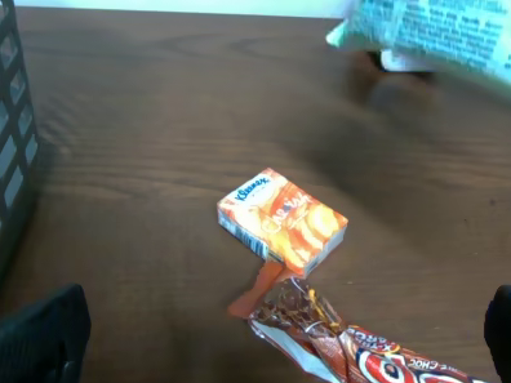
The physical width of the packet at <285, 225> comes out to five centimetres.
The camera is separated from the packet at <285, 225> by twenty-eight centimetres.
The physical length of the packet at <285, 225> comes to roughly eight centimetres.
